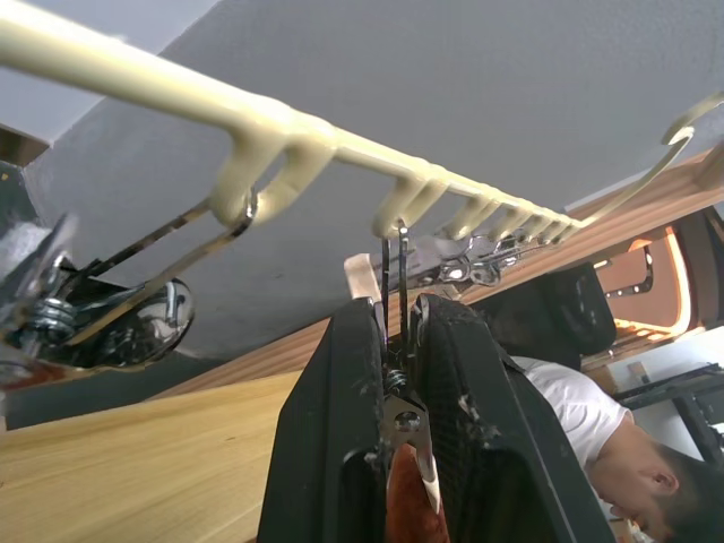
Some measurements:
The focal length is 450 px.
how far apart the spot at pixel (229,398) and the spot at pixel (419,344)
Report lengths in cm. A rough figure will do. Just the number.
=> 33
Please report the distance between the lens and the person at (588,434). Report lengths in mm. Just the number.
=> 867
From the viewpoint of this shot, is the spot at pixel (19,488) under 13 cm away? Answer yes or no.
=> no
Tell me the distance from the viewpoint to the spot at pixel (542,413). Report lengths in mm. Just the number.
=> 66
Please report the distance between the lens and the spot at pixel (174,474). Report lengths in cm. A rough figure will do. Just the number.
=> 31
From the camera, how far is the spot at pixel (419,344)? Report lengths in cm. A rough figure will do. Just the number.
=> 9
